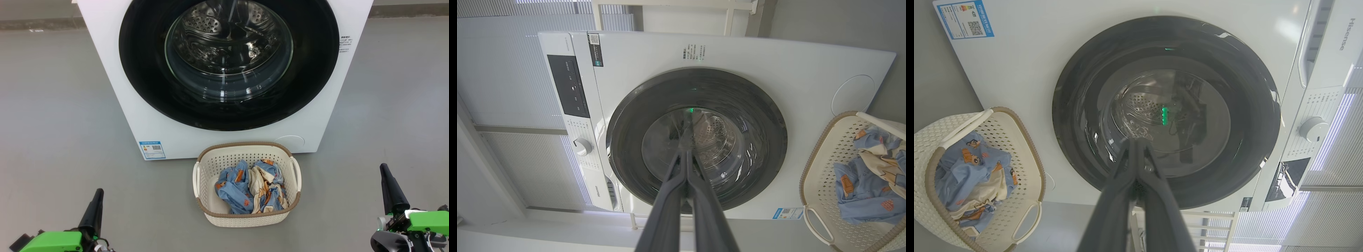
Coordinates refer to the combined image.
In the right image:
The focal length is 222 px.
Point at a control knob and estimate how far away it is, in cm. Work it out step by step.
Location: (1313, 129)
Edges: (1306, 140), (1322, 118)
Size in the image = √((1322 − 1306)² + (140 − 118)²) = 27 px
Real size ≈ 5.3 cm
Distance from the camera = focal length × real size ÷ size in the image = 222 × 5.3 ÷ 27 = 43.6 cm
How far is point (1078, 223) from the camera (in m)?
1.077
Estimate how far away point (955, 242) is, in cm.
37.5
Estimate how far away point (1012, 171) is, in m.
0.534
